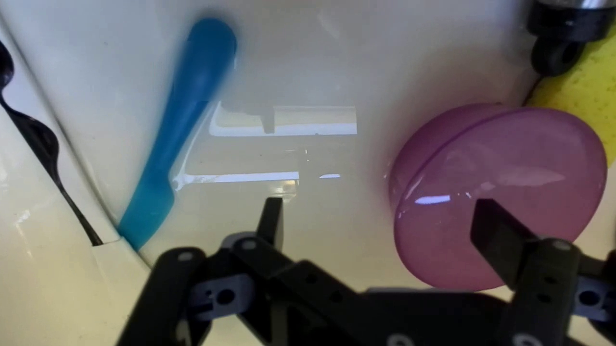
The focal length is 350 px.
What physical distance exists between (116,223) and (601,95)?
0.290 metres

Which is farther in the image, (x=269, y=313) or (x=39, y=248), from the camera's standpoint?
(x=39, y=248)

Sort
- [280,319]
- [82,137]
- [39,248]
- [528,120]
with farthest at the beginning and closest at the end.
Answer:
[39,248] > [82,137] > [528,120] > [280,319]

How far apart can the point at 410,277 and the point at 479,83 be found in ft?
0.496

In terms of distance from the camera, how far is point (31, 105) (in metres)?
0.172

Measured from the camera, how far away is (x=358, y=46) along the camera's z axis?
18.4 centimetres

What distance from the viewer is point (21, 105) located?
0.171m

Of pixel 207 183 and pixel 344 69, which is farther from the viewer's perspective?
pixel 207 183

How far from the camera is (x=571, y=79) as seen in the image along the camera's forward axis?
191mm

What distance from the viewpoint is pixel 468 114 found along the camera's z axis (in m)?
0.183

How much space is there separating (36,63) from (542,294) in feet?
0.718

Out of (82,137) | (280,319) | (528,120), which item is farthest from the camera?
(82,137)

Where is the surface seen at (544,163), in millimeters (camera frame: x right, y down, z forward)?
(118, -5, 179)

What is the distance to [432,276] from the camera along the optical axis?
0.207 m

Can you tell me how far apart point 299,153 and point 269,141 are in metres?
0.019

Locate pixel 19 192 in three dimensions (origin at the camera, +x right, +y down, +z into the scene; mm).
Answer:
(-157, 10, 191)

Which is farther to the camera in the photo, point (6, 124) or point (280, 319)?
point (6, 124)

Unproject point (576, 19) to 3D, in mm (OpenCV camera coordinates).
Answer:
(125, -73, 166)

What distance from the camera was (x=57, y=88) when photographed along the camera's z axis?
0.174 m

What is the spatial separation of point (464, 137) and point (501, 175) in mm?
33

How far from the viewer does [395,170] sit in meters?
0.212

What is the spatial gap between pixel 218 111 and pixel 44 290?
6.36 inches

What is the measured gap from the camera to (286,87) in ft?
0.622
